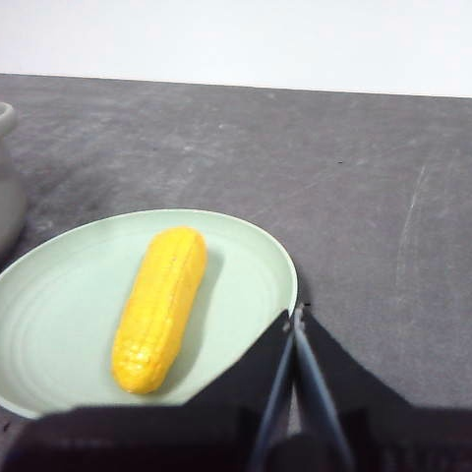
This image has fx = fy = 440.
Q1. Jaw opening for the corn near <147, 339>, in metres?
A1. Roughly 0.036 metres.

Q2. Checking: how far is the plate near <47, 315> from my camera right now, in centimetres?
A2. The plate near <47, 315> sits about 29.8 centimetres away.

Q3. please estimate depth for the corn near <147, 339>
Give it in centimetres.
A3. Looks like 24.2 centimetres.

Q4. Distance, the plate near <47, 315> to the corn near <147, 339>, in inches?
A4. Somewhere around 4.0 inches.

